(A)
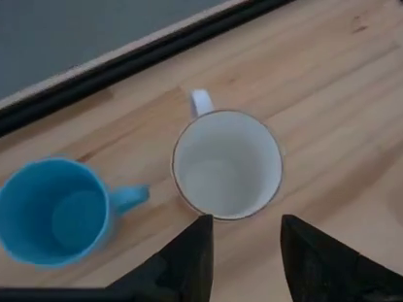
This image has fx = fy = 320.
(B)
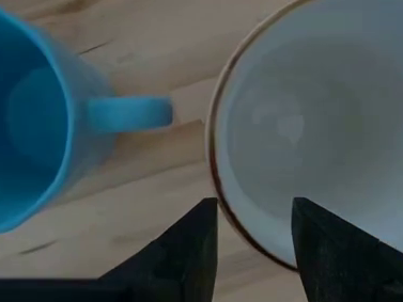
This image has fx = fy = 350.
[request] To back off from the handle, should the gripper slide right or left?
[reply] right
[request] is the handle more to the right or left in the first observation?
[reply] left
